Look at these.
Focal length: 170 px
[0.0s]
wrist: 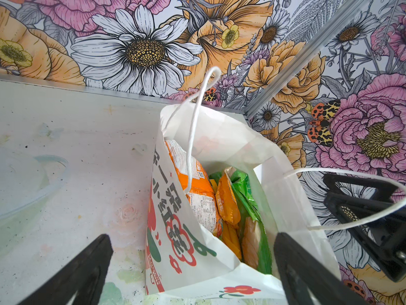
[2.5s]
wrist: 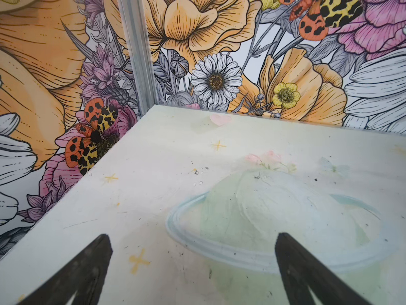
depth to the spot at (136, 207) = 23.6 centimetres
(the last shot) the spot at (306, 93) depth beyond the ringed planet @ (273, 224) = 17.3 centimetres
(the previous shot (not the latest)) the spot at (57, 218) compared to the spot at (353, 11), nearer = The spot at (57, 218)
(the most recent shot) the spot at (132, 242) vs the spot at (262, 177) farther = The spot at (262, 177)
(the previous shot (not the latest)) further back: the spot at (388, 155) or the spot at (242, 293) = The spot at (388, 155)
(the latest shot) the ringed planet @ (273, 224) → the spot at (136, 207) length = 18.2 centimetres
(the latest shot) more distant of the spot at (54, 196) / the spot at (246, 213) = The spot at (54, 196)
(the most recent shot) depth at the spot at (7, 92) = 19.8 centimetres
